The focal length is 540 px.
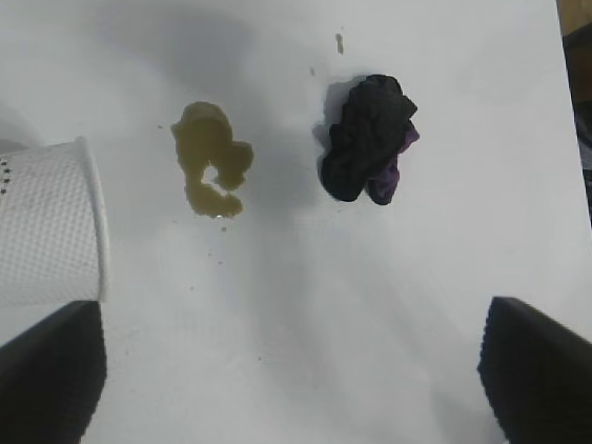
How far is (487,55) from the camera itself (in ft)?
1.922

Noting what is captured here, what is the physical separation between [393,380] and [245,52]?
0.323m

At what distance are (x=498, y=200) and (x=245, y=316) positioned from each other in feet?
1.078

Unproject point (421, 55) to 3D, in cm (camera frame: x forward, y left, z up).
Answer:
(51.4, -11.9, 15.9)

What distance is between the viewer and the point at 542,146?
653 mm

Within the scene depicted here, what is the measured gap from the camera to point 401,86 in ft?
1.639

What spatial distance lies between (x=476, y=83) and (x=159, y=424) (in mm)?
448

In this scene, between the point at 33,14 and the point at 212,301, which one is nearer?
the point at 33,14

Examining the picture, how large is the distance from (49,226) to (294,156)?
247mm

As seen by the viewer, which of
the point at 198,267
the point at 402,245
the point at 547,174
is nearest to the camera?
the point at 198,267

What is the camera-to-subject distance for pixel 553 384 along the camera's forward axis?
0.317 ft

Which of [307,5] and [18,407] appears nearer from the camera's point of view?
[18,407]

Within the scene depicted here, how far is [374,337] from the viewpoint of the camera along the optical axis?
0.499 metres

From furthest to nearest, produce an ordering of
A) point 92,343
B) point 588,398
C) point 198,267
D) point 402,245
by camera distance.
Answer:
point 402,245
point 198,267
point 92,343
point 588,398

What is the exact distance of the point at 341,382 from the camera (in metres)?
0.475

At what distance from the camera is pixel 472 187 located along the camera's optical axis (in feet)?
1.854

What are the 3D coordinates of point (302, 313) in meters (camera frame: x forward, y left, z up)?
(0.453, -0.005, -0.076)

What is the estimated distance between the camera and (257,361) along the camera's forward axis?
16.71 inches

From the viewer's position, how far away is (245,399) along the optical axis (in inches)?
16.42

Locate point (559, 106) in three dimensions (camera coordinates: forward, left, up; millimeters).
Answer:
(682, -332, 145)

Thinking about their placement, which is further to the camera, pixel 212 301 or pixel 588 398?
pixel 212 301

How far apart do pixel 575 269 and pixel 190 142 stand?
543 millimetres

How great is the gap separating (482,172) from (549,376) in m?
0.510
